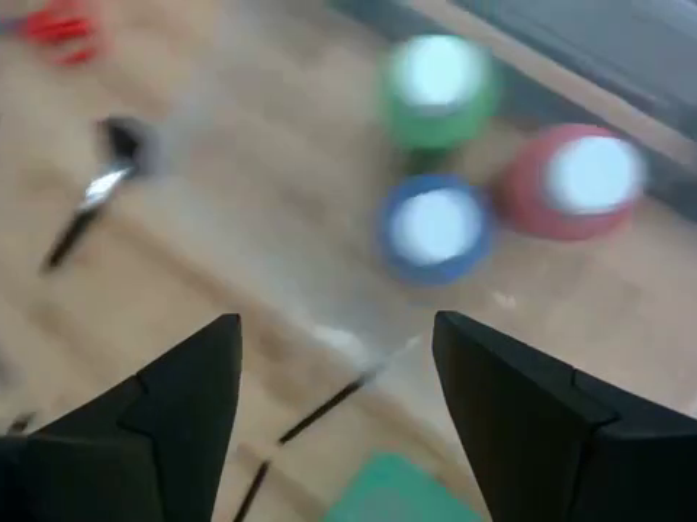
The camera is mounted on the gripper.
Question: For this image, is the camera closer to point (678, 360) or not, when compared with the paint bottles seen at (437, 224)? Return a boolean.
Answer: false

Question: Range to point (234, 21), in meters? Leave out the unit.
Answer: 0.356

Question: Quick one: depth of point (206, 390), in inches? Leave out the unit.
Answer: 3.0

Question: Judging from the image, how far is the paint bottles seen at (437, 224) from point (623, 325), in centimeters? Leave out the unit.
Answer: 21.8

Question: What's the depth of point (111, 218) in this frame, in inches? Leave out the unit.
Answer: 14.8

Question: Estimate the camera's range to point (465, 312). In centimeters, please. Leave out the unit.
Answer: 34.3

